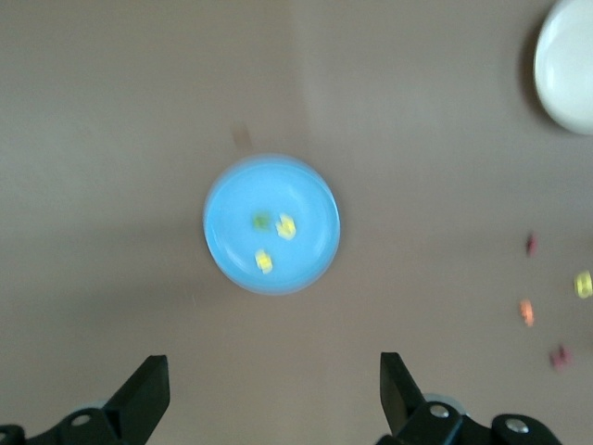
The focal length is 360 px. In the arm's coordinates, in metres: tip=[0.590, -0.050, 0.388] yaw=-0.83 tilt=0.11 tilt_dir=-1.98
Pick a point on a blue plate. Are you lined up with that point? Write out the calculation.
Blue plate: at (271, 210)
Going straight down, the gripper lands at: (281, 220)
Gap right in the image ≈ -0.015 m
Gap up in the image ≈ 0.015 m
Image right, in the arm's axes = (cos(yaw), sin(yaw)) = (cos(-0.83), sin(-0.83)) = (0.675, -0.738)
Image up, in the arm's axes = (-sin(yaw), cos(yaw)) = (0.738, 0.675)
Move = gap right × image right + gap up × image up = -0.015 × (0.675, -0.738) + 0.015 × (0.738, 0.675) = (0.001, 0.021) m
New position = tip + move = (0.590, -0.050) + (0.001, 0.021) = (0.591, -0.029) m
Distance to move = √(0.001² + 0.021²) = 0.021 m
Lined up (within 0.02 m)? 0.021 ≥ 0.02, so no
